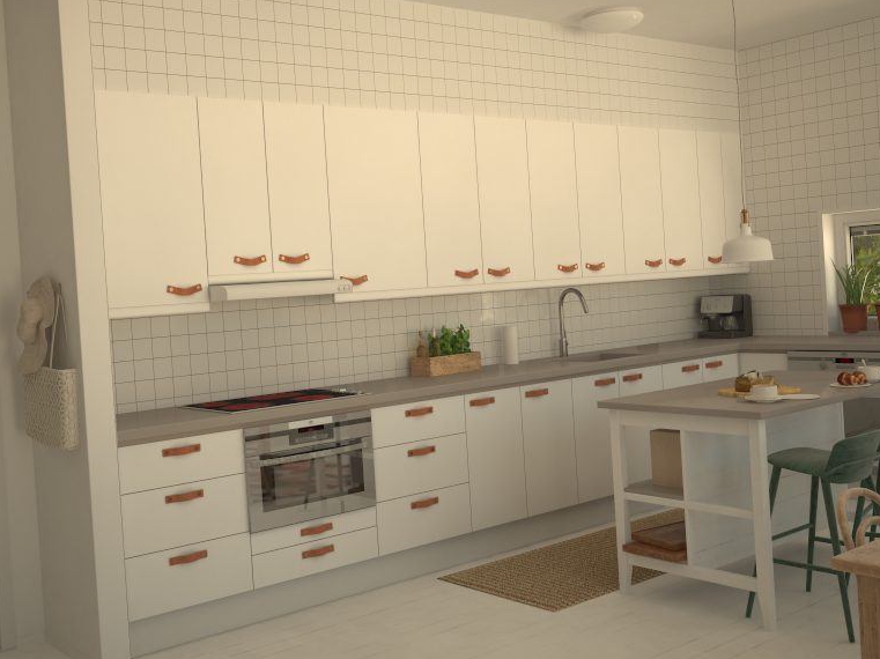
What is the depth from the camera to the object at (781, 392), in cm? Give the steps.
Edge pixels: (719, 394), (810, 394)
Real size parallel to the image plane ≈ 40.0 cm
Apparent size = 810 - 719 = 91 px
Focal length ≈ 1030 px
Distance = focal length · real size / apparent size = 1030 · 40.0 / 91 = 452.7 cm
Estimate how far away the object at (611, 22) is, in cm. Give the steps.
Edge pixels: (579, 23), (643, 16)
Real size parallel to the image plane ≈ 37.1 cm
Apparent size = √((643 - 579)² + (23 - 16)²) = 64 px
Distance = focal length · real size / apparent size = 1030 · 37.1 / 64 = 597.1 cm
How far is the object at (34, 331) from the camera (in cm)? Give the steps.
Edge pixels: (44, 275), (24, 374)
Real size parallel to the image plane ≈ 40.5 cm
Apparent size = √((44 - 24)² + (374 - 275)²) = 101 px
Distance = focal length · real size / apparent size = 1030 · 40.5 / 101 = 413.0 cm
